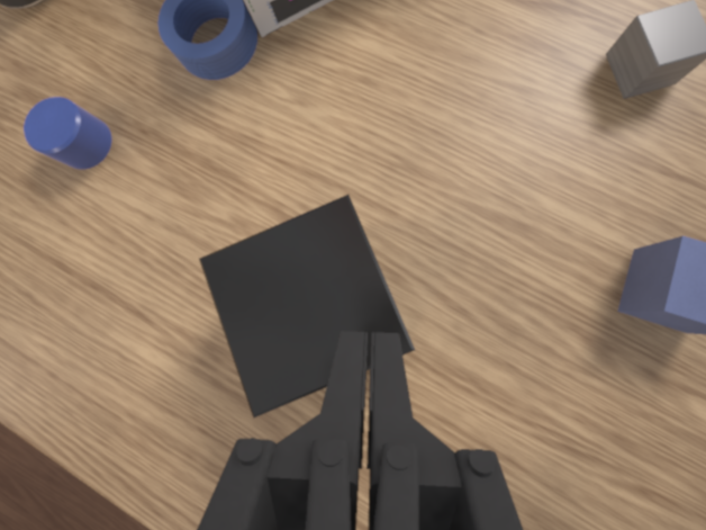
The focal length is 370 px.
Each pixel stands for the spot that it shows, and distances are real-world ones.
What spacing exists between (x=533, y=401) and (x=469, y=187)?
111mm

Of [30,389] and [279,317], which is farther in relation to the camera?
[30,389]

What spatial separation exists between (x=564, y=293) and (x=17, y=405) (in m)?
0.294

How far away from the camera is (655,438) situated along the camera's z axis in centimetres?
17.1

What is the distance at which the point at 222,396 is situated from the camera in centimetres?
19.7

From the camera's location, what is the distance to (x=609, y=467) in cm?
17.2

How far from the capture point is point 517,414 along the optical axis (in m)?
0.180

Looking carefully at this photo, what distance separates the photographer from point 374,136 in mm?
206

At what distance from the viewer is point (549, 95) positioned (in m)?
0.198

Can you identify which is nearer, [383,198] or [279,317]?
[279,317]

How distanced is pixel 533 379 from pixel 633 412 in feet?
0.154

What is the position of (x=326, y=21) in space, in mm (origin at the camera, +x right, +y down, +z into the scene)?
(-15, -143, 218)

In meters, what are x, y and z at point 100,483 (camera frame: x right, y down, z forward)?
(-0.129, 0.112, 0.199)

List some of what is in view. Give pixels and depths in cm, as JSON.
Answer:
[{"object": "block", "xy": [299, 302], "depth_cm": 13.6}, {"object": "cylinder", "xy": [66, 133], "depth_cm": 19.9}]

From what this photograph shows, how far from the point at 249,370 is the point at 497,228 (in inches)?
5.41

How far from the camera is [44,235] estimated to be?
22.1cm

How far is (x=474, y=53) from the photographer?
8.08 inches

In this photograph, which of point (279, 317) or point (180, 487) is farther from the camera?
point (180, 487)
